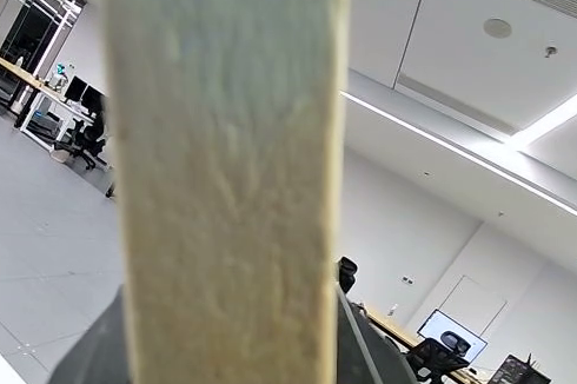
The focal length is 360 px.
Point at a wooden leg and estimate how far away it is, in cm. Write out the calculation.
Position in the image: (229, 203)
Opposite edges: (118, 189), (338, 189)
Apparent size = 338 - 118 = 220 px
Real size ~ 3.3 cm
Distance from the camera = focal length * real size / apparent size = 360 * 3.3 / 220 = 5.4 cm
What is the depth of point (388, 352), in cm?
6.8
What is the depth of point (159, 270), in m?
0.054
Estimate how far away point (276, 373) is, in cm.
5.6
